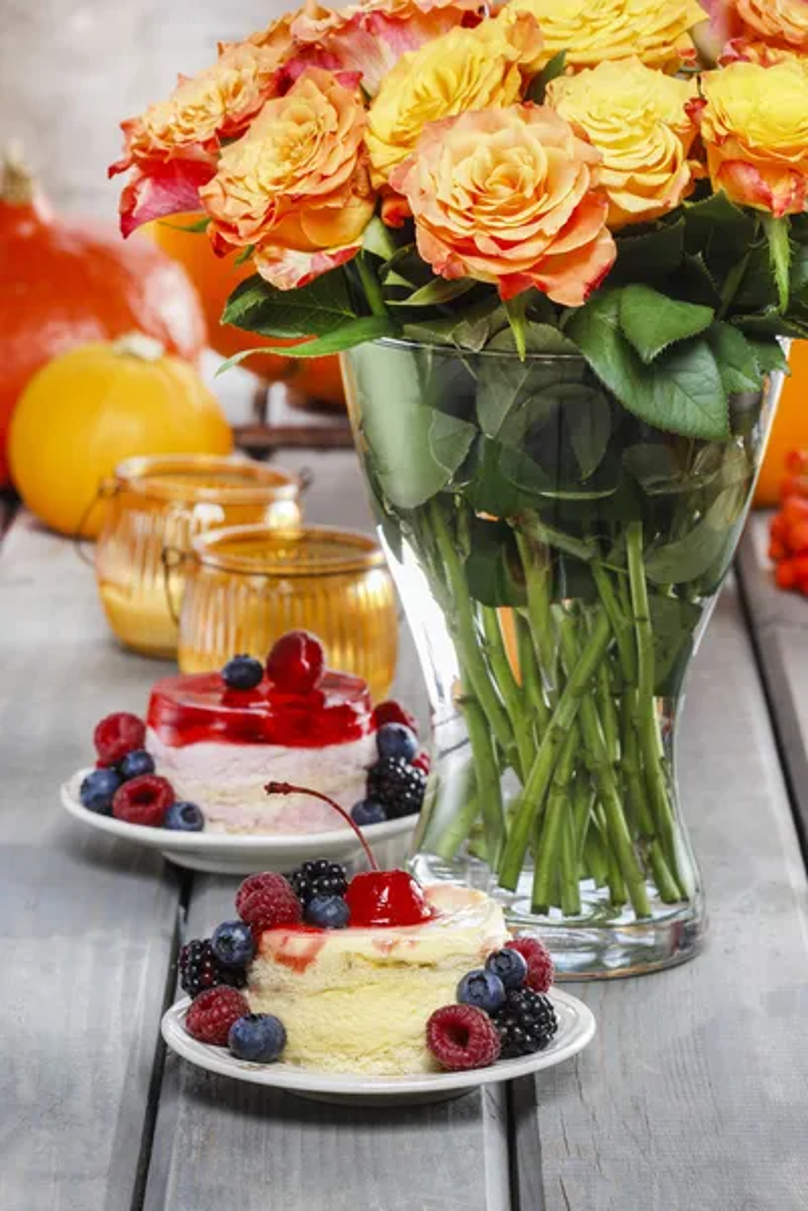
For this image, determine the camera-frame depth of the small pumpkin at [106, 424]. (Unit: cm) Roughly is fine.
162 cm
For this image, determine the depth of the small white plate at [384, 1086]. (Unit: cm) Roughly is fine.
97 cm
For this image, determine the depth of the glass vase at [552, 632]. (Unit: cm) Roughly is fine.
108 cm
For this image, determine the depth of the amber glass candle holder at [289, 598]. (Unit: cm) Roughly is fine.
134 cm
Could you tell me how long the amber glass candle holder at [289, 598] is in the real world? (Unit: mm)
93 mm
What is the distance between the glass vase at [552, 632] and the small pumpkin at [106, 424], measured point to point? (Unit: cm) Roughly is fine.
59 cm
